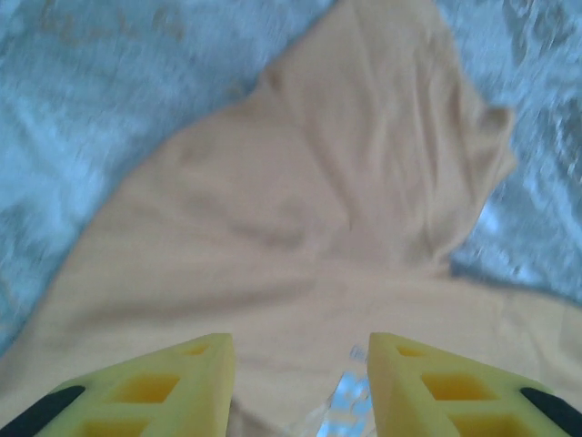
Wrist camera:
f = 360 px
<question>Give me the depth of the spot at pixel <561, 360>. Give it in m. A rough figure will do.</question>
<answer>The spot at pixel <561, 360> is at a depth of 0.25 m.</answer>
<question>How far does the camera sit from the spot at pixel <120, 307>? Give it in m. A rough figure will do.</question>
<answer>From the viewpoint of this photo, the spot at pixel <120, 307> is 0.17 m away.</answer>
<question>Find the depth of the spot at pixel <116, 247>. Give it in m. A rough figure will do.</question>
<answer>The camera's distance to the spot at pixel <116, 247> comes out to 0.16 m.</answer>
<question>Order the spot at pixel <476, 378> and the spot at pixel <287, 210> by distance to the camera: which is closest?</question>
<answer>Measured from the camera, the closer of the spot at pixel <476, 378> and the spot at pixel <287, 210> is the spot at pixel <476, 378>.</answer>
